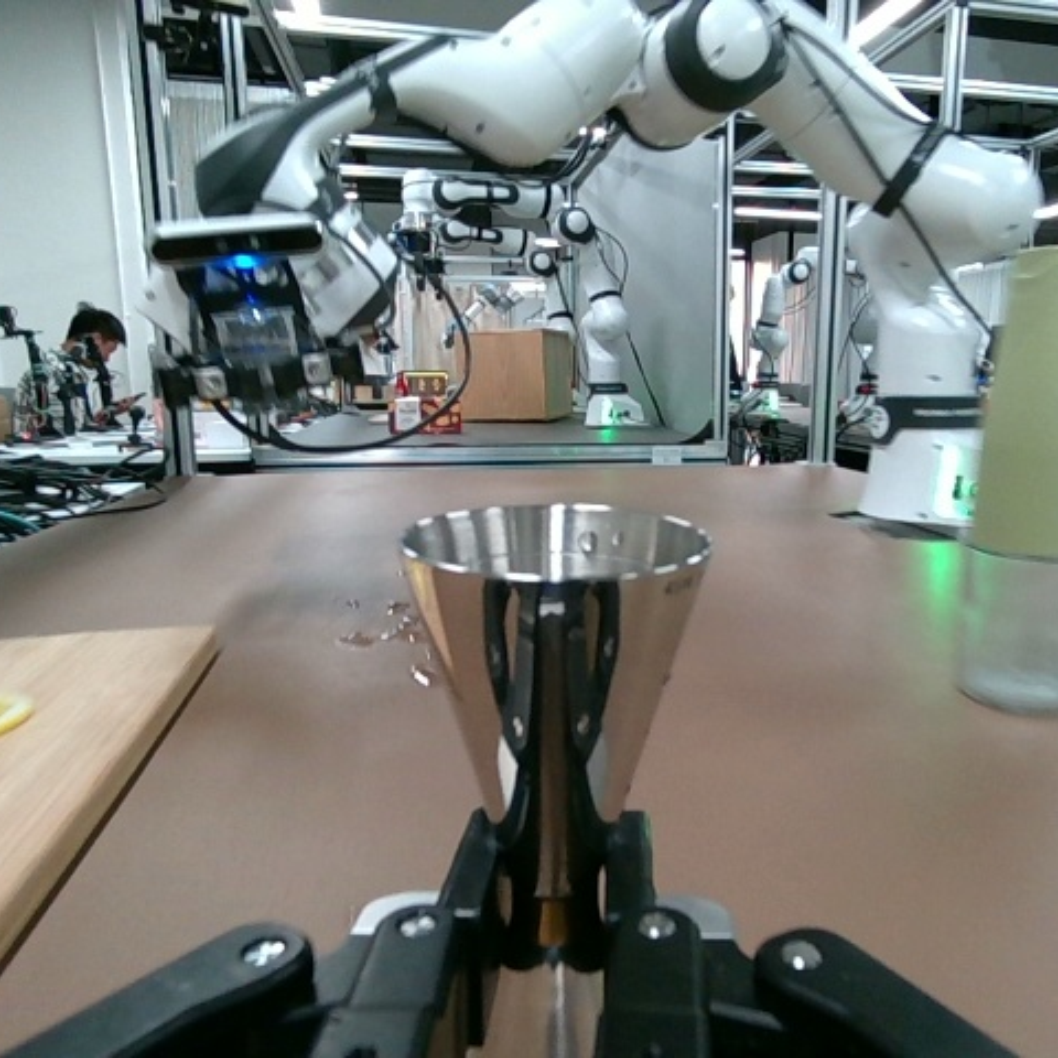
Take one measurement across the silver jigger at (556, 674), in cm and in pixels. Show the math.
True size ~ 7.4 cm
Opposite edges: (556, 505), (556, 964)
Apparent size = 964 - 505 = 459 px
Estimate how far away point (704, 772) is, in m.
0.379
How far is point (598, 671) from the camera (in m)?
0.112
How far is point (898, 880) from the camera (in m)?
0.297
